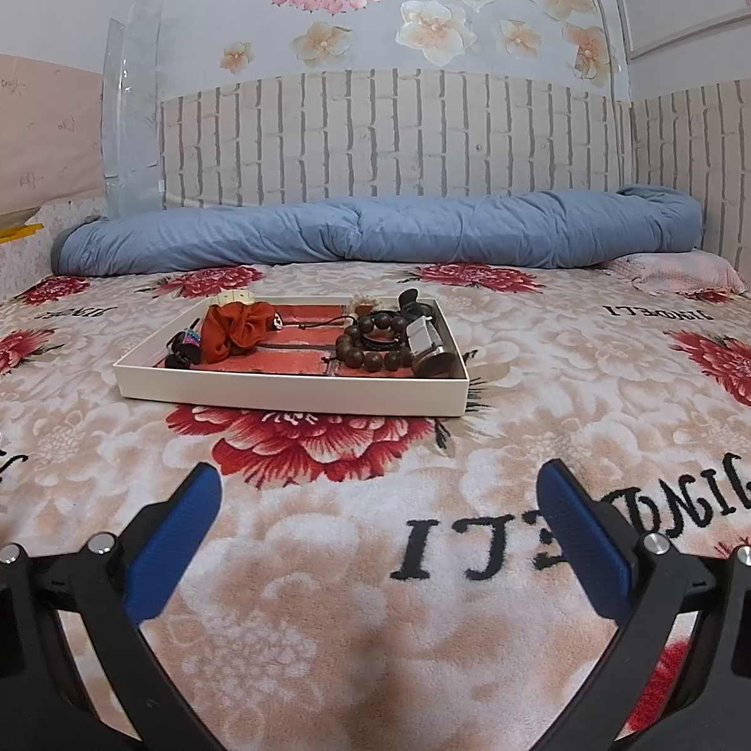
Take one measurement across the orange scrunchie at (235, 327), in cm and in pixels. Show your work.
Real size ≈ 5.9 cm
Edge pixels: (238, 301), (238, 354)
Size in pixels = 354 − 301 = 53 px
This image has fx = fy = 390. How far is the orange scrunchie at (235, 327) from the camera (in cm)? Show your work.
Depth = focal length × real size ÷ size in pixels = 390 × 5.9 ÷ 53 = 43.4 cm
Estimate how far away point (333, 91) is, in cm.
110.2
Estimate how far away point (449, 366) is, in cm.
35.0
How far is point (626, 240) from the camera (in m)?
0.797
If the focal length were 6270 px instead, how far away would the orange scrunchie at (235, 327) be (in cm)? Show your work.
Depth = focal length × real size ÷ size in pixels = 6270 × 5.9 ÷ 53 = 698.0 cm
